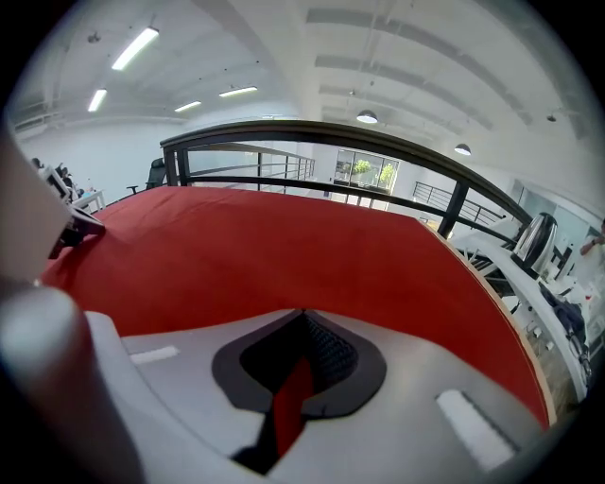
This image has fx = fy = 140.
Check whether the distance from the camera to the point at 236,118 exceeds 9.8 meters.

No.

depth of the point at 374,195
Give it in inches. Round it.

About 21 inches from the camera.

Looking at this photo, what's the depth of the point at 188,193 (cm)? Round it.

Somewhere near 42 centimeters.

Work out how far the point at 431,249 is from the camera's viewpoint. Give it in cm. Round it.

That's 25 centimeters.

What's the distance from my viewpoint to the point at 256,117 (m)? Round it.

About 3.95 meters.

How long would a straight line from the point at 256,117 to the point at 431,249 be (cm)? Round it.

Best guess: 599 centimeters.

